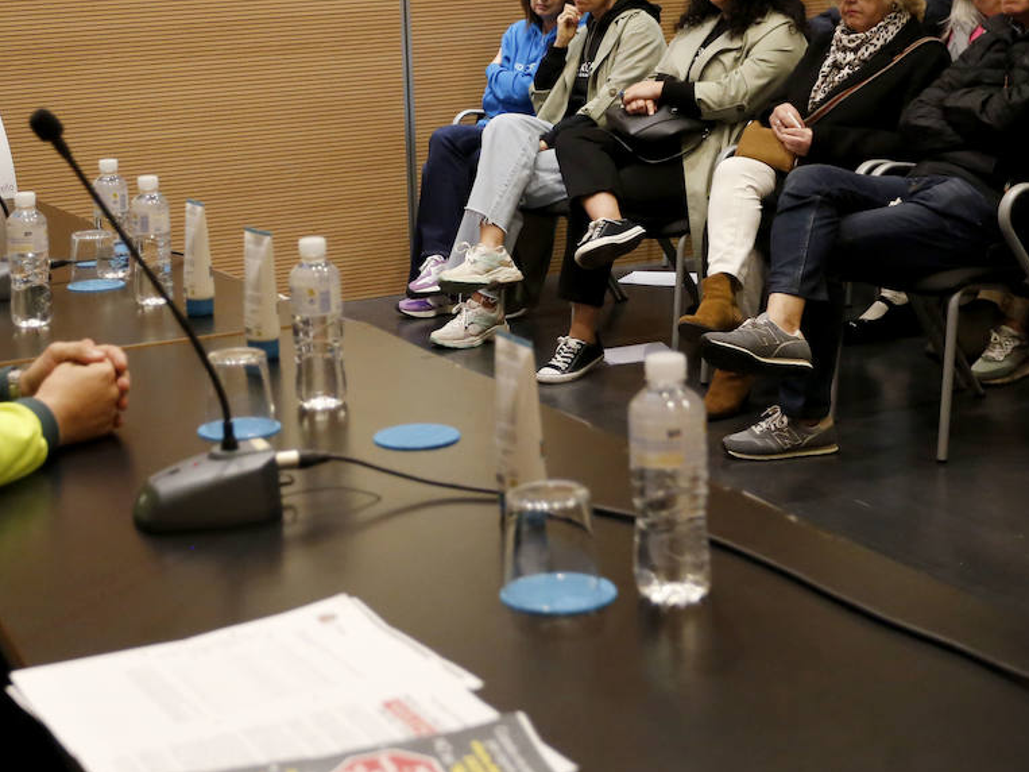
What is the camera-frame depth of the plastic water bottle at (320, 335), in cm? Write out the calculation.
Opposite edges: (313, 235), (320, 412)
Actual size parallel to the image plane ≈ 23.4 cm
Size in pixels = √((320 − 313)² + (412 − 235)²) = 177 px
Focal length ≈ 1630 px
Depth = focal length × actual size ÷ size in pixels = 1630 × 23.4 ÷ 177 = 215.5 cm
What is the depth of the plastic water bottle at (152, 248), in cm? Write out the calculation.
Opposite edges: (147, 174), (152, 309)
Actual size parallel to the image plane ≈ 25.5 cm
Size in pixels = √((152 − 147)² + (309 − 174)²) = 135 px
Depth = focal length × actual size ÷ size in pixels = 1630 × 25.5 ÷ 135 = 307.9 cm
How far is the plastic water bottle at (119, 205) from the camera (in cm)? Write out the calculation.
Opposite edges: (110, 157), (115, 275)
Actual size parallel to the image plane ≈ 22.8 cm
Size in pixels = √((115 − 110)² + (275 − 157)²) = 118 px
Depth = focal length × actual size ÷ size in pixels = 1630 × 22.8 ÷ 118 = 314.9 cm
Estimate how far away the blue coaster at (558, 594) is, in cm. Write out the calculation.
Opposite edges: (499, 594), (617, 593)
Actual size parallel to the image plane ≈ 10.2 cm
Size in pixels = √((617 − 499)² + (594 − 593)²) = 118 px
Depth = focal length × actual size ÷ size in pixels = 1630 × 10.2 ÷ 118 = 140.9 cm
